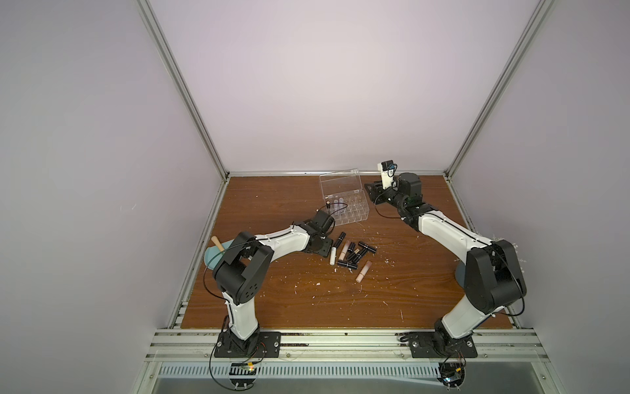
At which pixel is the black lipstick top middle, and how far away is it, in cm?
(342, 235), 98.7 cm
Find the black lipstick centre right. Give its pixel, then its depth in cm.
(355, 260), 91.7 cm
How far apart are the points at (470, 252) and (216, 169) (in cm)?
114.9
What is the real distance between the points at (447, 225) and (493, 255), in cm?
10.9
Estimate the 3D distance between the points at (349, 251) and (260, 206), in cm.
46.4
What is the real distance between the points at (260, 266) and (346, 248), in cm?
51.5
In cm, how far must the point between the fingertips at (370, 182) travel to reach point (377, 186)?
10.6
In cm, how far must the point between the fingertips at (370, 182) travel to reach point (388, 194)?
12.9
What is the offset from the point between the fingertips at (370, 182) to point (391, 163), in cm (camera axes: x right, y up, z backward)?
4.6, 5.6, 11.8
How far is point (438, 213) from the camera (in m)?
0.637
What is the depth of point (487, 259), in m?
0.464
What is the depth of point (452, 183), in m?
1.263
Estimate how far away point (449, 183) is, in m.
1.244
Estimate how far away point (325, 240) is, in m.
0.871
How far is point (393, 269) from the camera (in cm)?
91.3
